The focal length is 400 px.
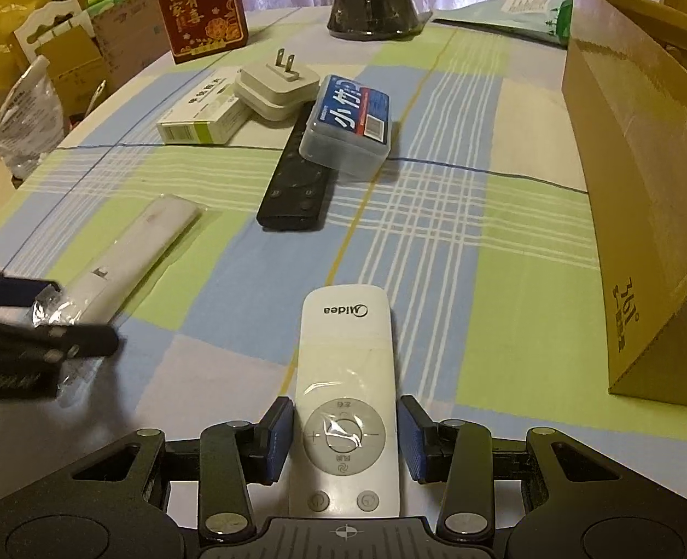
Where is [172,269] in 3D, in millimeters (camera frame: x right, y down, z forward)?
(-105, -7, 237)

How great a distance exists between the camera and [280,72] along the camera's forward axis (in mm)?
317

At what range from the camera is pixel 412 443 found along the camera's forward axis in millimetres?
111

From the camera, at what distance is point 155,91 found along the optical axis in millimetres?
442

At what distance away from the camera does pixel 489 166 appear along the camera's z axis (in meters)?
0.27

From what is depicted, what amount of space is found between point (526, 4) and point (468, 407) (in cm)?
56.4

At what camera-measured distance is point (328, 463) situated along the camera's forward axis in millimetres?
128

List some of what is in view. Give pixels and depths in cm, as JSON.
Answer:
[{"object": "white plug adapter", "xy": [277, 90], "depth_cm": 30.8}, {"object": "dark lidded bowl", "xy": [377, 3], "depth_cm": 42.9}, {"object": "medicine box", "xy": [202, 117], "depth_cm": 31.6}, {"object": "black remote", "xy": [295, 186], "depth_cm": 25.5}, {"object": "blue label", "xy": [350, 126], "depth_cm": 25.0}, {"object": "white Midea remote", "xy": [347, 345], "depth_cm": 15.8}]

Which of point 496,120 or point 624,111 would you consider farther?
point 496,120

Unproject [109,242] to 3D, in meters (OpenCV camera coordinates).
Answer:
(-0.170, -0.029, 0.263)

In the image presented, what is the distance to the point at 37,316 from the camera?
0.627 ft

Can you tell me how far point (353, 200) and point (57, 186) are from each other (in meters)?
0.31

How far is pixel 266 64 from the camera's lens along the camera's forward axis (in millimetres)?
323

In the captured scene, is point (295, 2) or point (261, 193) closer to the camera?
point (261, 193)

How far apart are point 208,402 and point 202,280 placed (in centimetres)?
7.8

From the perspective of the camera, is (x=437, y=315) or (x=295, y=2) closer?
(x=437, y=315)

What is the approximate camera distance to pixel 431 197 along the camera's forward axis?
254mm
